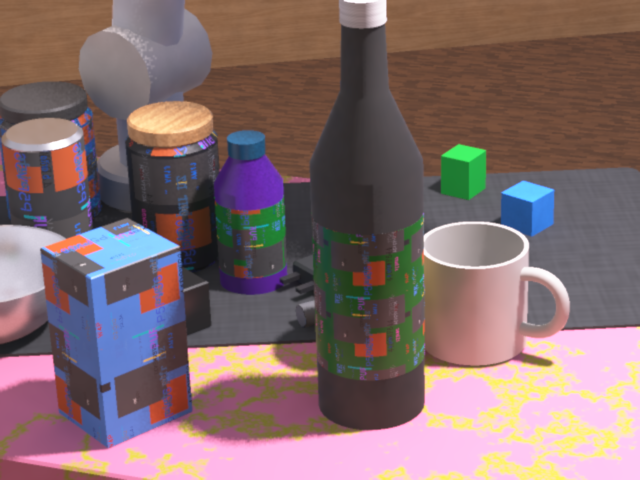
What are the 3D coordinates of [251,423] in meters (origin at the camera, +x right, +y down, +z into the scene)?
(-0.048, 0.129, 1.178)

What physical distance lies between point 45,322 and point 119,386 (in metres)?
0.197

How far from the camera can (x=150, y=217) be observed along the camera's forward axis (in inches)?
53.77

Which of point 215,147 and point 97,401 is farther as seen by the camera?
point 215,147

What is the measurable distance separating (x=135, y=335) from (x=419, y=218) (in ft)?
0.682

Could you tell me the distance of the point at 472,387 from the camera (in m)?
1.213

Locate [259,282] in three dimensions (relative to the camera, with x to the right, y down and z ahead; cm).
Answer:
(-4.9, 3.4, 134.7)

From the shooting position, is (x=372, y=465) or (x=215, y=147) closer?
(x=372, y=465)

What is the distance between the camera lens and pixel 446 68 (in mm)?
4301

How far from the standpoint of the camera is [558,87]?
163.35 inches

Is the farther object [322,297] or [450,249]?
[450,249]

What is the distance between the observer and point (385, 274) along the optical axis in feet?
3.657

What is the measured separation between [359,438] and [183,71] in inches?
17.72

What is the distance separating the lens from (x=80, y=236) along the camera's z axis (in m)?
1.157

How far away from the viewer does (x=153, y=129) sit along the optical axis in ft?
4.383

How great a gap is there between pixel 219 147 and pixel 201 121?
99.39 inches

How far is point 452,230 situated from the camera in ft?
4.172
